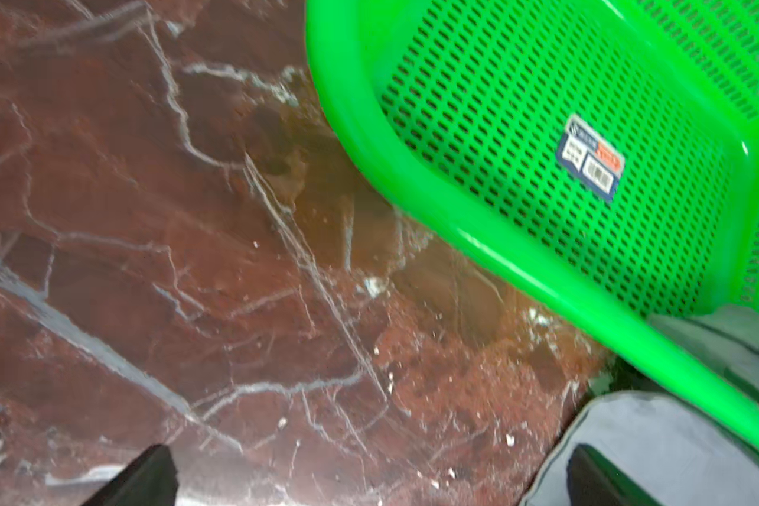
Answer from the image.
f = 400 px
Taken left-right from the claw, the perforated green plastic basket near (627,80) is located 19 centimetres to the right.
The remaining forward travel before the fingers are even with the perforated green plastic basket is 25 centimetres.
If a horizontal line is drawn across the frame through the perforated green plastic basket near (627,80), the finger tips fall below it.
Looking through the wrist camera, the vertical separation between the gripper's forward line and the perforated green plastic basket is 6 centimetres up.
